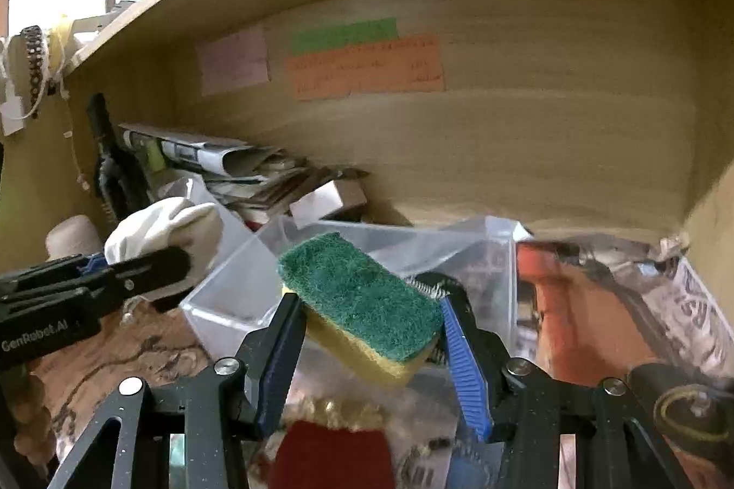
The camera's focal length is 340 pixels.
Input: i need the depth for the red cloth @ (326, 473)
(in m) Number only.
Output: 0.162
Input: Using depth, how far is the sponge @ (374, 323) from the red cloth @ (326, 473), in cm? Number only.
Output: 13.5
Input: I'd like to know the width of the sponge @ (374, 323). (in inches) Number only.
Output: 1.5
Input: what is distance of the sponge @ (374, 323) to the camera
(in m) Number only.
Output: 0.109
